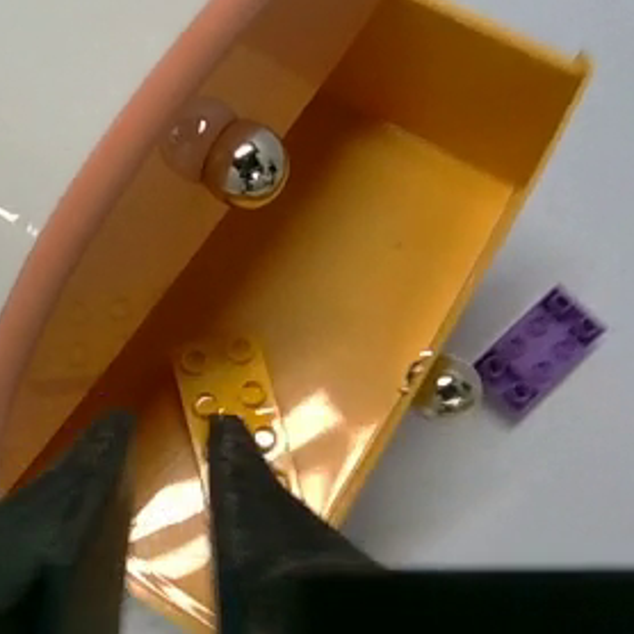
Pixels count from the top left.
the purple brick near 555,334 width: 32 mm
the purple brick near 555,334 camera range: 419 mm
